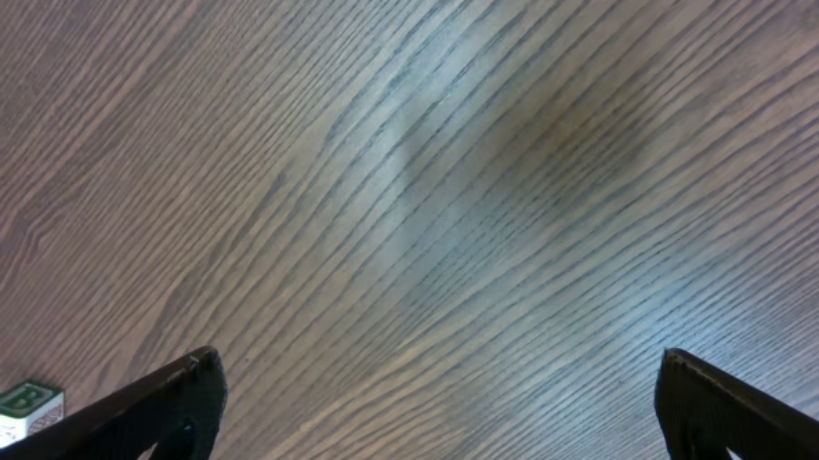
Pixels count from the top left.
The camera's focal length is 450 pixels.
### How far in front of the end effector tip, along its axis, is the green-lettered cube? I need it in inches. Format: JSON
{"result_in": 5.7}

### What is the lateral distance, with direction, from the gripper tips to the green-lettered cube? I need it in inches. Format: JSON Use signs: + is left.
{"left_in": 10.8}

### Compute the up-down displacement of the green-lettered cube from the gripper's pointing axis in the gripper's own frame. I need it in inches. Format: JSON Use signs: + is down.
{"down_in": 6.8}

